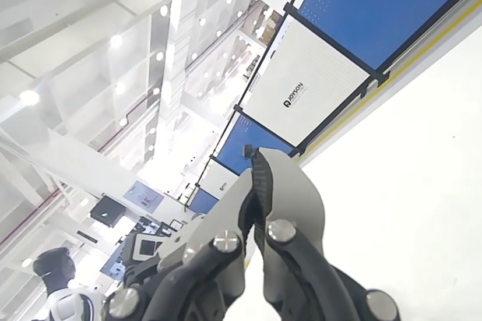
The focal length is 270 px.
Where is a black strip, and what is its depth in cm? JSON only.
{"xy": [290, 7], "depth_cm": 215.5}
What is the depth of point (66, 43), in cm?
478.4
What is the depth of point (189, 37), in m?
7.311
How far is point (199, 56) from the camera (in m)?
7.666
